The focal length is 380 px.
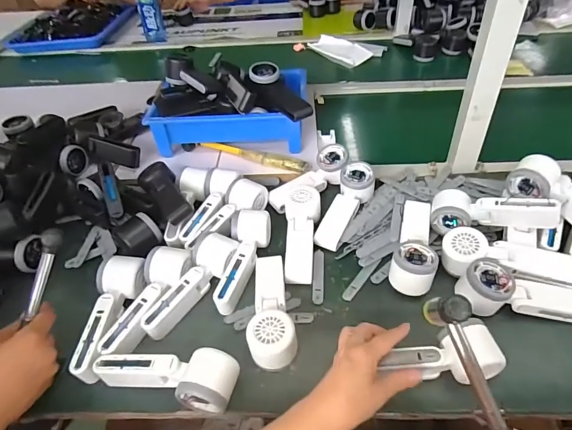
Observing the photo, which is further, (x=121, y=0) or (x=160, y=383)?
(x=121, y=0)

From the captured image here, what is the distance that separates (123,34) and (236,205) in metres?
1.09

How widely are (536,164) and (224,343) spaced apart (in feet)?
1.68

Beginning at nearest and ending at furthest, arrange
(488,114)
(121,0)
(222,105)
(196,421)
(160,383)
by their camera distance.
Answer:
(160,383)
(488,114)
(222,105)
(196,421)
(121,0)

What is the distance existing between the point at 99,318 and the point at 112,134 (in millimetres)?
477

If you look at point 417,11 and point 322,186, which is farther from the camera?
point 417,11

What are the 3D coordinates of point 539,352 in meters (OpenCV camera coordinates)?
(0.299, 0.162, 0.443)

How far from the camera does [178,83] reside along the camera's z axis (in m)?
0.81

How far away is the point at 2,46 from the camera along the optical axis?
134.5 cm

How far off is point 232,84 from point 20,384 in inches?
22.54

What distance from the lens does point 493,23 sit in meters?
0.51

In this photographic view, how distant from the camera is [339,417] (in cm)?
35.5

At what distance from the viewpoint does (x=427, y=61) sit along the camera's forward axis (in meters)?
1.07

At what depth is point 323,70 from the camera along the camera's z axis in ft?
3.66

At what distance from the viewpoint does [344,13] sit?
4.594 feet

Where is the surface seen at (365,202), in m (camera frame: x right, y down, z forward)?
(0.137, -0.021, 0.652)

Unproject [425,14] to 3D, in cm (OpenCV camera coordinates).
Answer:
(42.8, -61.4, 114.7)

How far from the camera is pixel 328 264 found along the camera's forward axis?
58.0cm

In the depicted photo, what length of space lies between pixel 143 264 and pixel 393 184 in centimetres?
42.9

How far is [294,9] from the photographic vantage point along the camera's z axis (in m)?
1.52

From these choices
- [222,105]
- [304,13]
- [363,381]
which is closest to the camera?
[363,381]

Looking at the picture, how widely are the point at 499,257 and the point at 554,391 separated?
0.536ft

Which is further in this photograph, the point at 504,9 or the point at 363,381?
the point at 504,9
